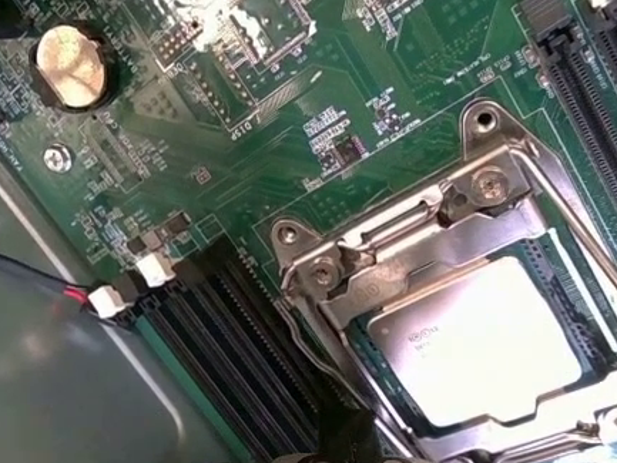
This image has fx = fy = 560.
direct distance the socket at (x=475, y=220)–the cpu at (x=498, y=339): 32 mm.
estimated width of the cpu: 43 mm.
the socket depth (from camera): 128 mm.
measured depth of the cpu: 138 mm.
